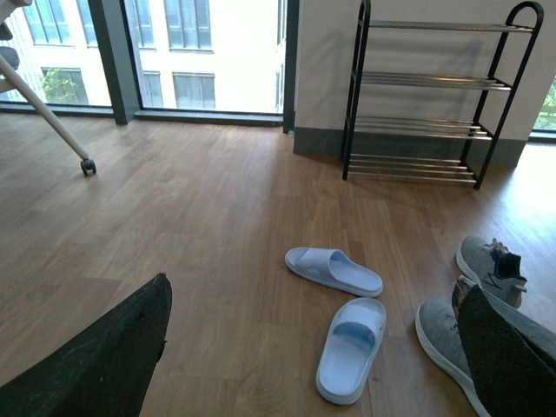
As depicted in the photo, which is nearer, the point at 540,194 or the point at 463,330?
the point at 463,330

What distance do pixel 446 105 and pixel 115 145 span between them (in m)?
1.374

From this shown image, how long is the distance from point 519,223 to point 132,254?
1.087m

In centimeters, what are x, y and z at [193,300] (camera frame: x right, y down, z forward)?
(-18.4, 19.1, 75.6)

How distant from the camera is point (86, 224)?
1.012 metres

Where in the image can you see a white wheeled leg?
[52, 118]

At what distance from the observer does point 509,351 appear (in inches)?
3.02

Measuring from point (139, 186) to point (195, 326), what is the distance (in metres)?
0.676

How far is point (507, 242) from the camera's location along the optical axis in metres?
0.926

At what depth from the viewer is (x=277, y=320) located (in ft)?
2.337

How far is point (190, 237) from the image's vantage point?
3.129 ft

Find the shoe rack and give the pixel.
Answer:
(430, 95)

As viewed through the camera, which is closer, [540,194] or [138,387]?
[138,387]

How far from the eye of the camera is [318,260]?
0.777m

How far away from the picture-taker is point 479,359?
0.086m

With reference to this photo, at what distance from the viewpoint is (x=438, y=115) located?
1.317 meters

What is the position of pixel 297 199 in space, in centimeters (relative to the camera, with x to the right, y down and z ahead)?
(6.4, -4.4, 111.9)

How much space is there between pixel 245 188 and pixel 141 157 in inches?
20.47

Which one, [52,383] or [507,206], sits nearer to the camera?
[52,383]
